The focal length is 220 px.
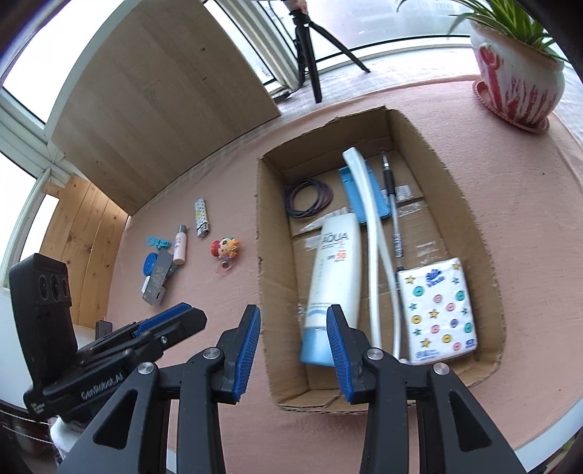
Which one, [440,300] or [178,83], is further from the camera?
[178,83]

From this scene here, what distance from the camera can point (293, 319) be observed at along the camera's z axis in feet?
0.667

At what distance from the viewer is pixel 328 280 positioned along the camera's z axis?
0.185m

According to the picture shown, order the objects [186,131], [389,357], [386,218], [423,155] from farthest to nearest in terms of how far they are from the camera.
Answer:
[186,131]
[386,218]
[423,155]
[389,357]

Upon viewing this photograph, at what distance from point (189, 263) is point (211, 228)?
0.066 meters

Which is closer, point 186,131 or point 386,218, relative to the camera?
point 386,218

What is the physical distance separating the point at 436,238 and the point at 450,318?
0.085m

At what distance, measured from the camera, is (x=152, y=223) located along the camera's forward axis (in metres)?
0.464

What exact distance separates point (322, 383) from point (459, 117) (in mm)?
380

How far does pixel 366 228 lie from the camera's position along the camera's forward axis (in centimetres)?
21.9

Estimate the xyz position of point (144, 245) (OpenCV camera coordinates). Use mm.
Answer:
(-346, -16, 445)

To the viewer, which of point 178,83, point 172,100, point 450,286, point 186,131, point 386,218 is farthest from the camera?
point 186,131

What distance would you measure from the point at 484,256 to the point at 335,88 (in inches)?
16.22

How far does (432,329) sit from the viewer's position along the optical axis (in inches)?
5.21

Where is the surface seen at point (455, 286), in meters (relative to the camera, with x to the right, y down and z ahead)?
(0.121, 0.025, 0.134)

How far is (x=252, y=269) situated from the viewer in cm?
27.2

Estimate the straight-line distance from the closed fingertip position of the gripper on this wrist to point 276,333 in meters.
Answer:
0.053

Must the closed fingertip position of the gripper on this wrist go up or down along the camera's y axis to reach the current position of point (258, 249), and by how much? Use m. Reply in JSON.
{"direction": "up", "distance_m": 0.040}

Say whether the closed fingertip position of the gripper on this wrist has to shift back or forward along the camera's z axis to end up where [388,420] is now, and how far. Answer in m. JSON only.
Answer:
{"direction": "back", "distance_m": 0.084}

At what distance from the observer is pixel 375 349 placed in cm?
7.9

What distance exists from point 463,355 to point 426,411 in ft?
0.408

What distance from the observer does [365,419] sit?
15.4cm

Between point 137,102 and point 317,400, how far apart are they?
0.579 m

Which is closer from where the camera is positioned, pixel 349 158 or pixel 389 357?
pixel 389 357

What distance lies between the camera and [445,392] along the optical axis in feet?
0.167

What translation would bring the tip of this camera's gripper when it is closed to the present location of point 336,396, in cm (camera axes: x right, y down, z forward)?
(3.3, 7.7, 2.0)

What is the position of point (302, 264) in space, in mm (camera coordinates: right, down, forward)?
(11, 12, 238)
